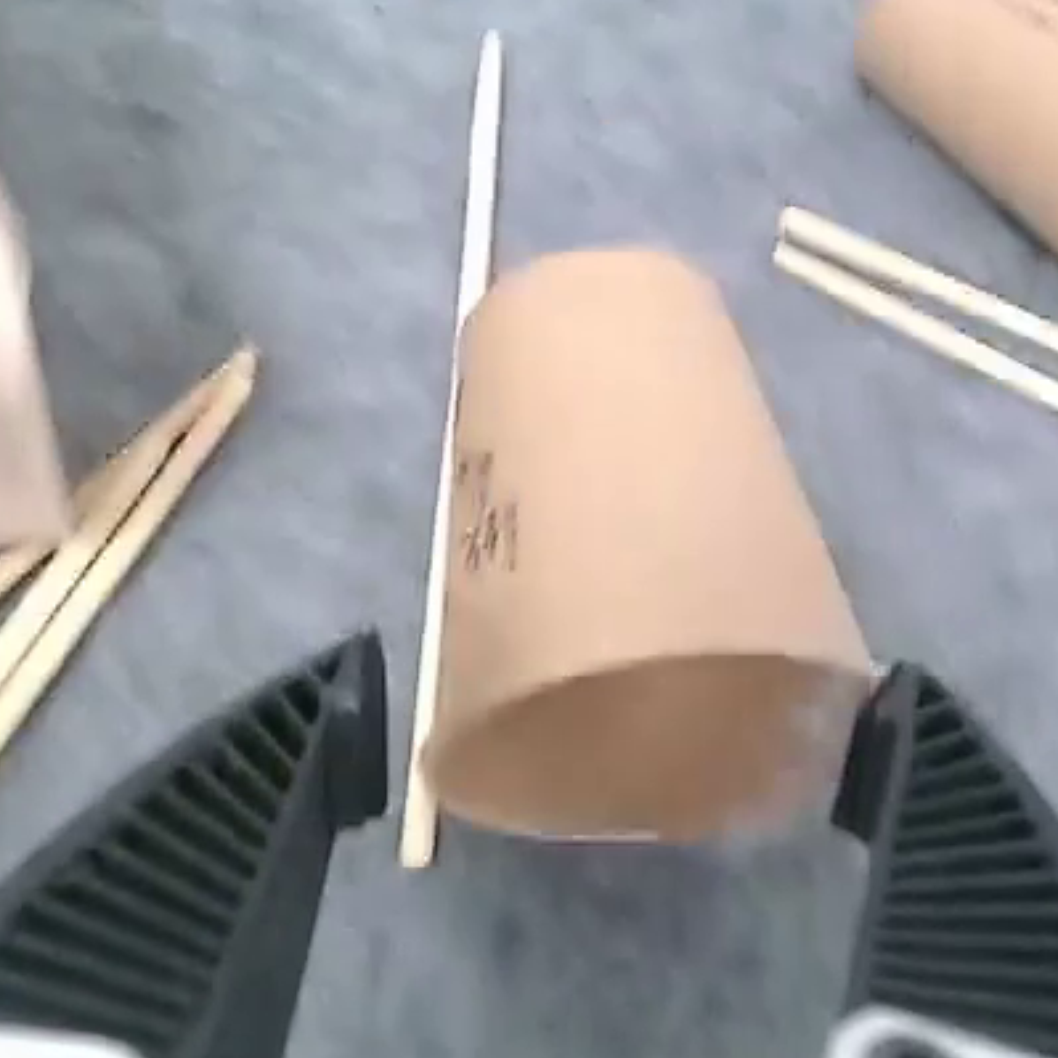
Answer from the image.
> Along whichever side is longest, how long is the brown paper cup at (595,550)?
4.0 inches
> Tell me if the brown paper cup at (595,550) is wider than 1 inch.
Yes
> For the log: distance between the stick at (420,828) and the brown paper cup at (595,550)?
2.9 inches
